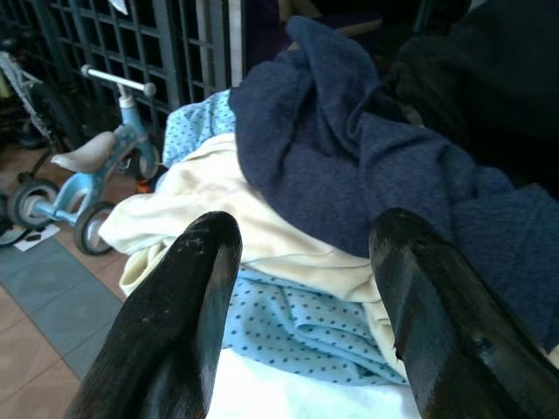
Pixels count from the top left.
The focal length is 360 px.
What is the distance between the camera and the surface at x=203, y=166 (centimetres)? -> That's 24.7 centimetres.
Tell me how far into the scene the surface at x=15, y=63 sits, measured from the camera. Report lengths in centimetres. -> 119.5 centimetres, roughly.
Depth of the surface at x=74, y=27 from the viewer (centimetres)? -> Estimated at 130.3 centimetres.
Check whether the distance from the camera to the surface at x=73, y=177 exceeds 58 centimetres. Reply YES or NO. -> YES
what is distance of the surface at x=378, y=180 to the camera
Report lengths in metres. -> It's 0.149 metres away.
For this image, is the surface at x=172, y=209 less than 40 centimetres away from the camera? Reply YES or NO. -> YES
